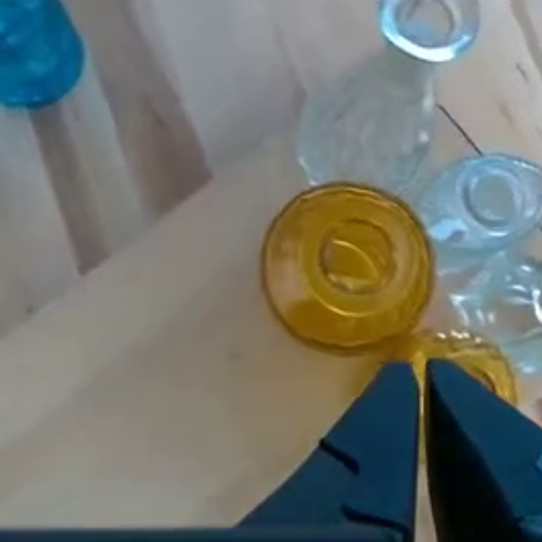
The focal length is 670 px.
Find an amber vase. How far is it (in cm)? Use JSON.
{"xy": [348, 268], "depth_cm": 25.7}
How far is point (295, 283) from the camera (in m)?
0.261
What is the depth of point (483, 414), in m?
0.082
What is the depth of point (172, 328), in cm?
33.4
